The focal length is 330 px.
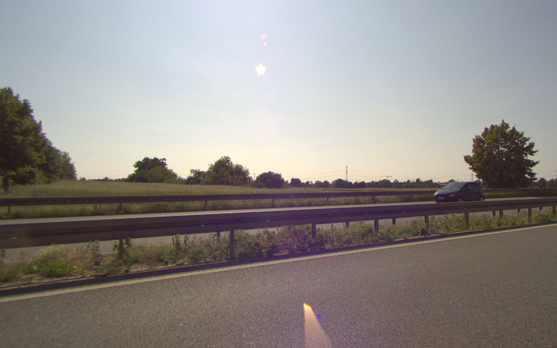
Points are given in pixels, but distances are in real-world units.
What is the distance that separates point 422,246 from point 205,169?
6198cm

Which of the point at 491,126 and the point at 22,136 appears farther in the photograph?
the point at 491,126

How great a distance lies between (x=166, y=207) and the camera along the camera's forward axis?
15.9 metres

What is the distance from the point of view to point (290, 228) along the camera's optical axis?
7.77m

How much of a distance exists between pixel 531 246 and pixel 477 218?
3653mm

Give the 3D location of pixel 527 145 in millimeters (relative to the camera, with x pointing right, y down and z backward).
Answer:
(28594, -3124, -36630)

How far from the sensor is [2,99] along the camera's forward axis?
21.6 meters

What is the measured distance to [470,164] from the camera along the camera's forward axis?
3921 centimetres

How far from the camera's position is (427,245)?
22.0 feet

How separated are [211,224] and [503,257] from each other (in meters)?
5.41

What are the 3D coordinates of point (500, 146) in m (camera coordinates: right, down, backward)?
(27.55, -3.33, -39.60)

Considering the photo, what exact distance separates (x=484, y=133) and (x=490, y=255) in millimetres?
37962

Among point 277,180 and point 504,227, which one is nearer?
point 504,227

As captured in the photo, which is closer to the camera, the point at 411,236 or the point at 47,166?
the point at 411,236

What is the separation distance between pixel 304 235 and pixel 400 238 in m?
2.20

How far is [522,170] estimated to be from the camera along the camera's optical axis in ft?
121

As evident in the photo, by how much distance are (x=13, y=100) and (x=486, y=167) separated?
44.7 metres

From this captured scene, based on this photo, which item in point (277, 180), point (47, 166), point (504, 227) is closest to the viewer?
point (504, 227)

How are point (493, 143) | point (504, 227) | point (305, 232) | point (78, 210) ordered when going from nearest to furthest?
point (305, 232) → point (504, 227) → point (78, 210) → point (493, 143)

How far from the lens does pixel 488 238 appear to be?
7.47 meters

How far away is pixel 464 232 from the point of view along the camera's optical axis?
8406 mm

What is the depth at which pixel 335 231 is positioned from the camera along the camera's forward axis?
7.79m

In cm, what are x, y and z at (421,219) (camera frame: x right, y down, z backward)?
(462, 141, -1041)
